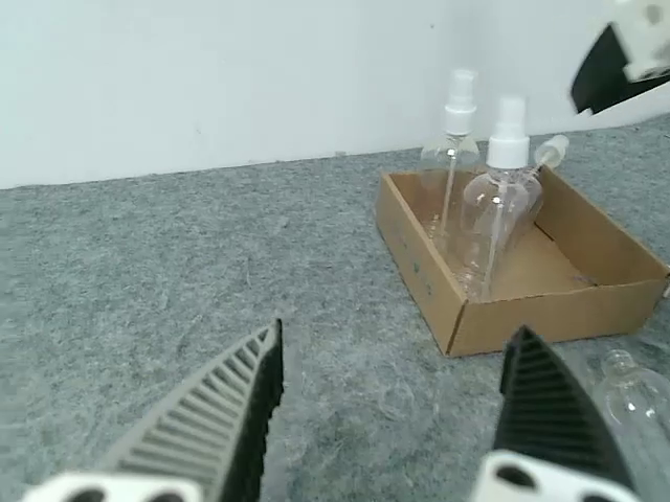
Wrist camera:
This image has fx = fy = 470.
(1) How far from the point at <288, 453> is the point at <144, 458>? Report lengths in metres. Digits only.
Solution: 0.221
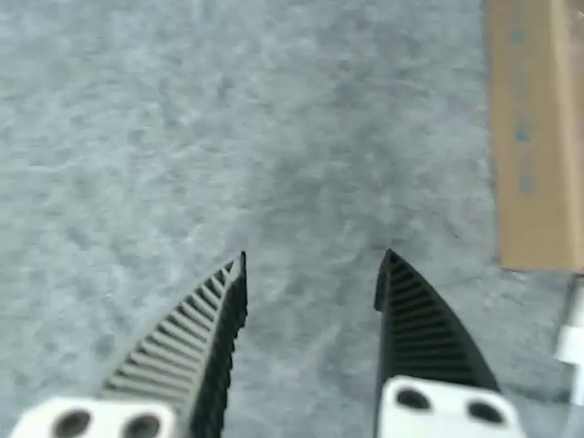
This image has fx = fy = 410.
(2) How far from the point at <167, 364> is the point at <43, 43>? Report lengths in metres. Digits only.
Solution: 0.241
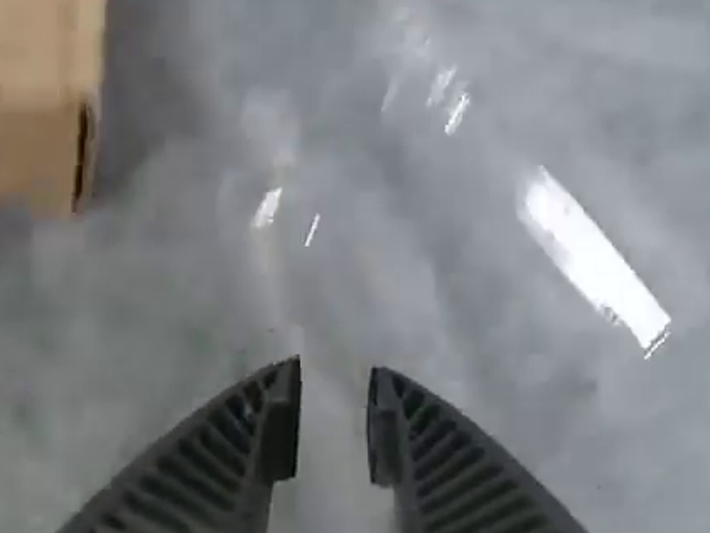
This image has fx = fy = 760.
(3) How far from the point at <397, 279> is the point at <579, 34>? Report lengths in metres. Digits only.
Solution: 0.112
